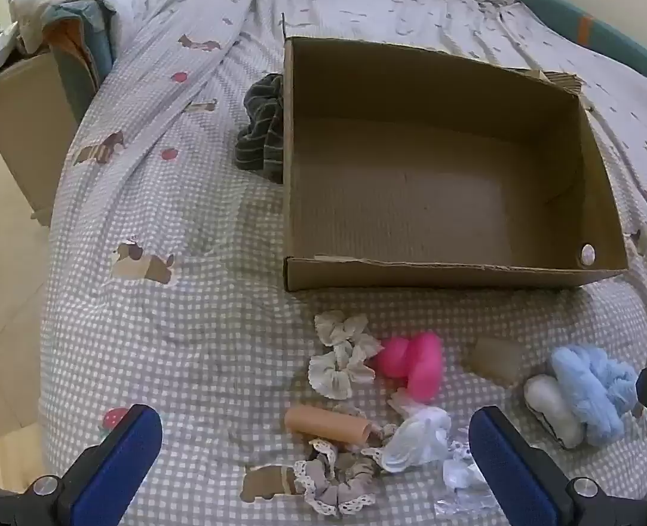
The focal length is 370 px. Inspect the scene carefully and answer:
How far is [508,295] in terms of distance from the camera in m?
0.280

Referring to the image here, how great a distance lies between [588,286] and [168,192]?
1.420 feet

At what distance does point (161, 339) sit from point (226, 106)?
0.343 m

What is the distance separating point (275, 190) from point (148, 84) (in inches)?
11.69

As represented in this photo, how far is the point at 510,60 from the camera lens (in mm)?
698

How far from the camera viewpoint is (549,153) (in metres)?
0.336

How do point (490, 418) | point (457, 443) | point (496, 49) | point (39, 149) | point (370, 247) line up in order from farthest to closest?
point (496, 49)
point (39, 149)
point (370, 247)
point (457, 443)
point (490, 418)

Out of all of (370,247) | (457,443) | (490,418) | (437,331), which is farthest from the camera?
(370,247)

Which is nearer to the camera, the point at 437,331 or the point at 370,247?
the point at 437,331

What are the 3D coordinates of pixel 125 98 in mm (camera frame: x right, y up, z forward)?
(-275, 239, 430)

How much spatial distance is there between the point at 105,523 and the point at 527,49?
1.139m

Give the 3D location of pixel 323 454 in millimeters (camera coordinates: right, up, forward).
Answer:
(0, -112, 196)

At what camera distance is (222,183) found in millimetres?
364

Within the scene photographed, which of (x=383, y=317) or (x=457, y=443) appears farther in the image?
(x=383, y=317)

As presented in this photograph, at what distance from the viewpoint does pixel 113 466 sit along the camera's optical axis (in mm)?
69

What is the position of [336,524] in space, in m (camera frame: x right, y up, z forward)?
(0.008, -0.143, 0.166)

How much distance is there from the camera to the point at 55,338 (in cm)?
24.6

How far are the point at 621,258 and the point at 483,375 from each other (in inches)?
6.52

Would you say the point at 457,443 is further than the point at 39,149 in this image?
No

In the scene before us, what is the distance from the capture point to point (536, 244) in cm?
33.0

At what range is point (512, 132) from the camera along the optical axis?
1.161 feet

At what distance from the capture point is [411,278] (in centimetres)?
24.5

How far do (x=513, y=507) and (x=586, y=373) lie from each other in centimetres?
19.3
